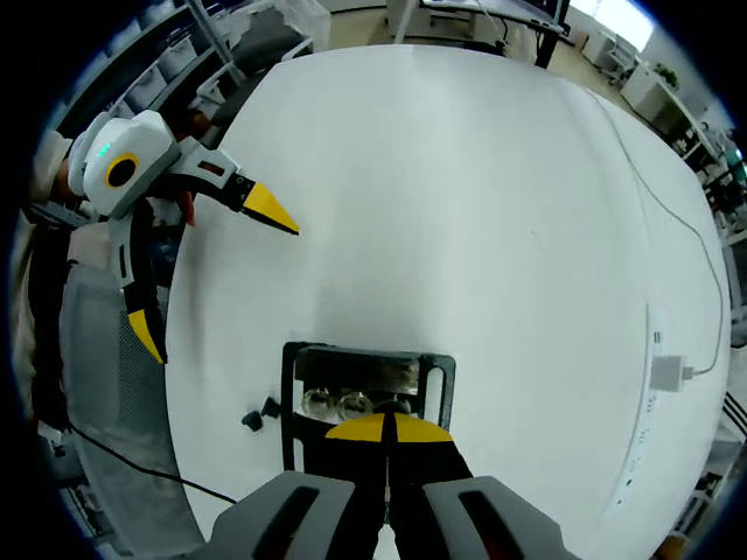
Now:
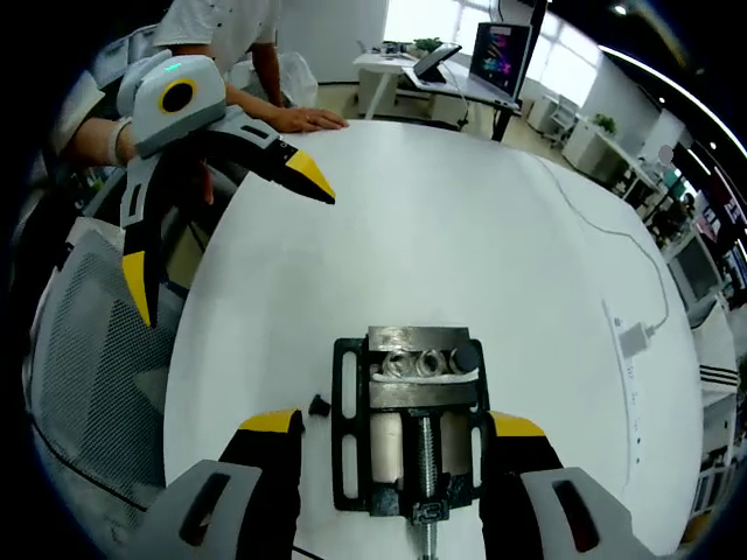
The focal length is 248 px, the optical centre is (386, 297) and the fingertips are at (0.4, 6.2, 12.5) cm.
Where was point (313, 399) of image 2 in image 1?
[266, 401]
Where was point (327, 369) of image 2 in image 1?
[278, 372]
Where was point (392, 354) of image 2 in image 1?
[313, 393]
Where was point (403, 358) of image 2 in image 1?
[324, 400]
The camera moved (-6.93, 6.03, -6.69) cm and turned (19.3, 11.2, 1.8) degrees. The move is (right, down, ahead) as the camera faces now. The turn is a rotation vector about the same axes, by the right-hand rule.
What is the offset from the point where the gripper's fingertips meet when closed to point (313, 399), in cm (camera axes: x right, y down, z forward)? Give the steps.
In image 1: (266, 401)
Lens distortion: too large to triangulate
Depth ≈ 18.7 cm
Right of the camera ≈ -6.1 cm
Down from the camera ≈ 8.5 cm
From the fingertips = (right, down, depth) - fingertips = (-6.1, 8.5, 18.7) - (0.4, 6.2, 12.5) = (-6.5, 2.3, 6.2) cm
Between the fingers? no
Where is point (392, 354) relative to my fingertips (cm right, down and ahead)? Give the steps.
In image 1: (313, 393)
Lens distortion: small
With the camera's turn undone = (313, 393) rotated by (-19.3, -11.2, -1.8) degrees = (236, 530)
Parallax in y = 530 - 354 = 176 px
Pixels from centre = 530 - 297 = 233 px
Depth = (focal length × move down - pixels from centre × move ahead) / parallax = (248 × 6.03 - 233 × (-6.69)) / 176 = (1495.44 - (-1558.77)) / 176 = 3054.21 / 176 = 17.4 cm
Right of the camera = (x - centre x) × depth / focal length = (392 - 386) × 17.4 / 248 = 0.4 cm
Down from the camera = (y - centre y) × depth / focal length = (354 - 297) × 17.4 / 248 = 4.0 cm
From the fingertips = (right, down, depth) - fingertips = (0.4, 4.0, 17.4) - (0.4, 6.2, 12.5) = (0.0, -2.2, 4.9) cm
Between the fingers? no
